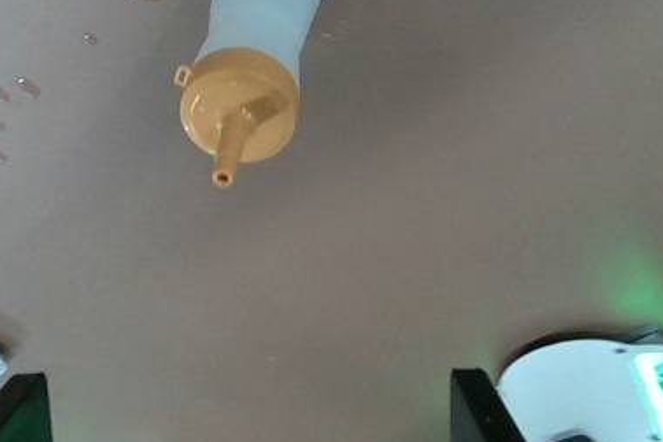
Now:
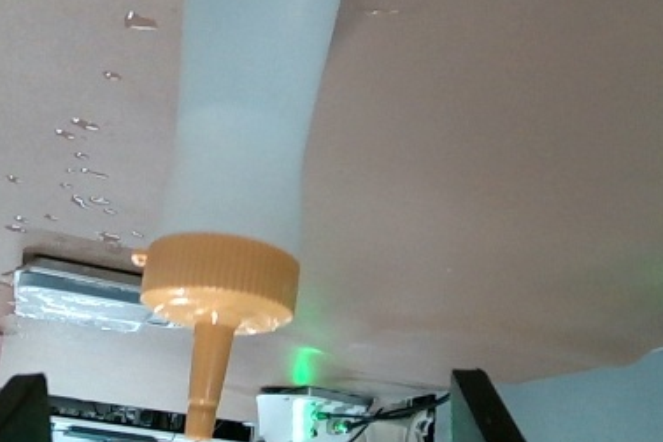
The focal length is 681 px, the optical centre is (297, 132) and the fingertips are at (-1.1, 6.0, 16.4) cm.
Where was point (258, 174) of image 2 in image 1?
[287, 37]
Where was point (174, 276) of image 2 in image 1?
[227, 66]
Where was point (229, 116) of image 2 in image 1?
[263, 6]
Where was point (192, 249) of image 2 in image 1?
[241, 55]
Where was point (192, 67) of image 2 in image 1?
out of view
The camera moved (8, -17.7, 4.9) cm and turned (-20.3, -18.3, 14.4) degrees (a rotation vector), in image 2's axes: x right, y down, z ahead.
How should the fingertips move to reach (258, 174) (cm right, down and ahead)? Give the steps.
In image 1: (287, 37)
Lens distortion: small
Without the rotation = (287, 37) rotated by (20.3, 18.3, -14.4) degrees = (462, -268)
Parallax in y = -268 − 174 = -442 px
Pixels from centre = -268 − 132 = -400 px
Depth = (focal length × move down − pixels from centre × move ahead) ÷ parallax = (681 × (-17.7) − (-400) × 4.9) ÷ (-442) = (-12053.7 − (-1960)) ÷ (-442) = -10093.7 ÷ (-442) = 22.8 cm
Right of the camera = (x − centre x) × depth ÷ focal length = (258 − 297) × 22.8 ÷ 681 = -1.3 cm
Down from the camera = (y − centre y) × depth ÷ focal length = (174 − 132) × 22.8 ÷ 681 = 1.4 cm
From the fingertips = (right, down, depth) − fingertips = (-1.3, 1.4, 22.8) − (-1.1, 6.0, 16.4) = (-0.2, -4.6, 6.4) cm
Would closing now pinch that exact spot? no
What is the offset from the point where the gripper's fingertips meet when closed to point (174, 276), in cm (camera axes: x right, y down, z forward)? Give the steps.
In image 1: (227, 66)
Lens distortion: small
Without the rotation = (227, 66) rotated by (20.3, 18.3, -14.4) degrees = (402, -207)
Parallax in y = -207 − 276 = -483 px
Pixels from centre = -207 − 132 = -339 px
Depth = (focal length × move down − pixels from centre × move ahead) ÷ parallax = (681 × (-17.7) − (-339) × 4.9) ÷ (-483) = (-12053.7 − (-1661.1)) ÷ (-483) = -10392.6 ÷ (-483) = 21.5 cm
Right of the camera = (x − centre x) × depth ÷ focal length = (174 − 297) × 21.5 ÷ 681 = -3.9 cm
Down from the camera = (y − centre y) × depth ÷ focal length = (276 − 132) × 21.5 ÷ 681 = 4.5 cm
From the fingertips = (right, down, depth) − fingertips = (-3.9, 4.5, 21.5) − (-1.1, 6.0, 16.4) = (-2.8, -1.5, 5.1) cm
Would closing now pinch that exact spot? no
